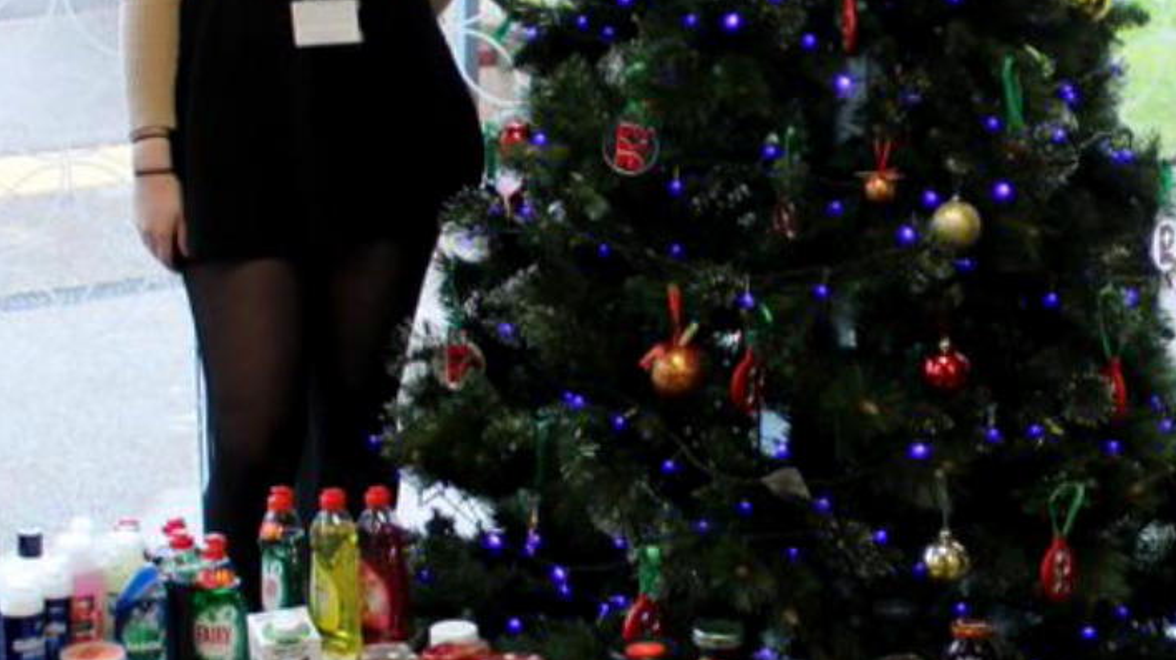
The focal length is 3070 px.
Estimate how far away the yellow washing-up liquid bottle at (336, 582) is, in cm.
388.3
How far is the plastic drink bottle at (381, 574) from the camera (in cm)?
393.6
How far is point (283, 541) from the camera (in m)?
3.984
